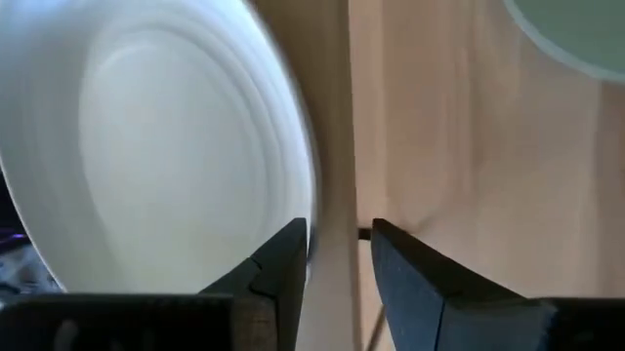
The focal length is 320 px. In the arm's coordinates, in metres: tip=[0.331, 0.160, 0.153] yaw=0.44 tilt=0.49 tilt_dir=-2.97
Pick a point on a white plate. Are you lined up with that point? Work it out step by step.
White plate: at (157, 152)
Spot straight below the gripper: (422, 161)
Error right in the picture ≈ -0.107 m
Error up in the picture ≈ 0.021 m
Picture right, in the arm's axes = (cos(yaw), sin(yaw)) = (cos(0.44), sin(0.44)) = (0.905, 0.426)
Picture up, in the arm's axes = (-sin(yaw), cos(yaw)) = (-0.426, 0.905)
Move = error right × picture right + error up × picture up = -0.107 × (0.905, 0.426) + 0.021 × (-0.426, 0.905) = (-0.106, -0.027) m
Target = tip + move = (0.331, 0.160) + (-0.106, -0.027) = (0.225, 0.133) m
Length of the move = √((-0.106)² + (-0.027)²) = 0.109 m
Lined up (within 0.02 m)? 0.109 ≥ 0.02, so no
